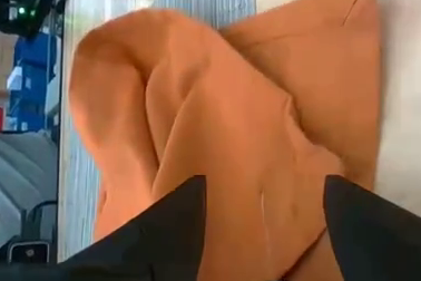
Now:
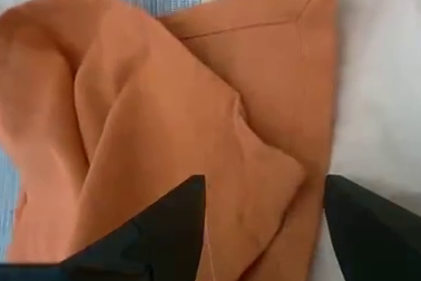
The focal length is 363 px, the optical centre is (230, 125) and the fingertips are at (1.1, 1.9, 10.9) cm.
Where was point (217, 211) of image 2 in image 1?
[273, 202]
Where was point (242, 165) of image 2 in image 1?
[294, 162]
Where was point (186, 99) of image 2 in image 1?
[243, 102]
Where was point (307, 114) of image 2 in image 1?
[355, 113]
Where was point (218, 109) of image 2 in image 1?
[272, 111]
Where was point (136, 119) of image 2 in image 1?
[199, 122]
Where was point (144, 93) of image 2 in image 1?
[206, 98]
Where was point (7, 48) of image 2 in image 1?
[90, 64]
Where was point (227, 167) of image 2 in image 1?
[281, 163]
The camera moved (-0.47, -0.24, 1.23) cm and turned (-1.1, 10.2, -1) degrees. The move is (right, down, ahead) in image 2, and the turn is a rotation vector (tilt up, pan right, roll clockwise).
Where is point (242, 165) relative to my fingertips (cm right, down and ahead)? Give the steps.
Match in image 1: (294, 162)
Lens distortion: small
With the camera's turn undone = (294, 162) rotated by (1.1, -10.2, 1) degrees = (228, 155)
Parallax in x = 228 - 242 = -14 px
Pixels from centre = 228 - 230 = -2 px
Depth = (focal length * move right - pixels from centre * move ahead) / parallax = (363 * (-0.47) - (-2) * 1.23) / (-14) = (-170.61 - (-2.46)) / (-14) = -168.15 / (-14) = 12.0 cm
Right of the camera = (x - centre x) * depth / focal length = (242 - 230) * 12.0 / 363 = 0.4 cm
Down from the camera = (y - centre y) * depth / focal length = (165 - 125) * 12.0 / 363 = 1.3 cm
Offset = (right, down, depth) - fingertips = (0.4, 1.3, 12.0) - (1.1, 1.9, 10.9) = (-0.7, -0.6, 1.1) cm
Between the fingers? maybe
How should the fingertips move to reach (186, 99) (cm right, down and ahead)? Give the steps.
Match in image 1: (243, 102)
Lens distortion: small
With the camera's turn undone = (243, 102) rotated by (1.1, -10.2, 1) degrees = (178, 94)
Parallax in x = 178 - 186 = -8 px, too small to triangulate
Depth by eye: about 14.8 cm
Right of the camera = (x - centre x) * depth / focal length = (186 - 230) * 14.8 / 363 = -1.8 cm
Down from the camera = (y - centre y) * depth / focal length = (99 - 125) * 14.8 / 363 = -1.1 cm
Offset = (right, down, depth) - fingertips = (-1.8, -1.1, 14.8) - (1.1, 1.9, 10.9) = (-2.9, -3.0, 3.9) cm
Between the fingers? no
